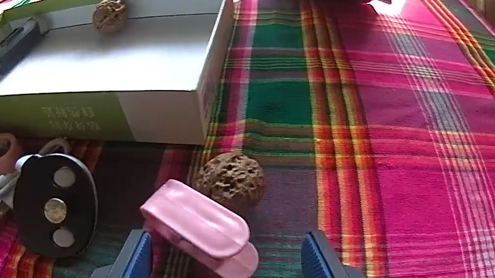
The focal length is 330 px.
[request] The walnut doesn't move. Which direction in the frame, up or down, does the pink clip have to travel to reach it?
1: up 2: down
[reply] 1
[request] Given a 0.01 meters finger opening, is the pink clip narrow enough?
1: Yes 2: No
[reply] 2
